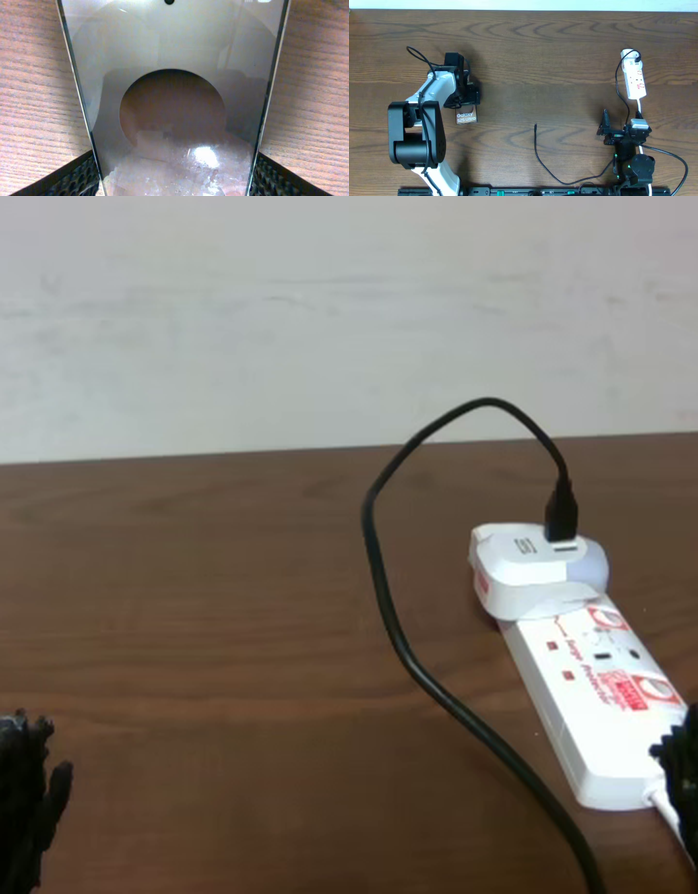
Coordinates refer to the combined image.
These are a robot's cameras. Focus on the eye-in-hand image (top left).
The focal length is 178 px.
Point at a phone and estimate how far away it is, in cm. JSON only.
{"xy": [174, 64], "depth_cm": 6.9}
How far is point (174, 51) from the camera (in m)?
0.07
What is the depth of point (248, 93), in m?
0.07
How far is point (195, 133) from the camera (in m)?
0.08
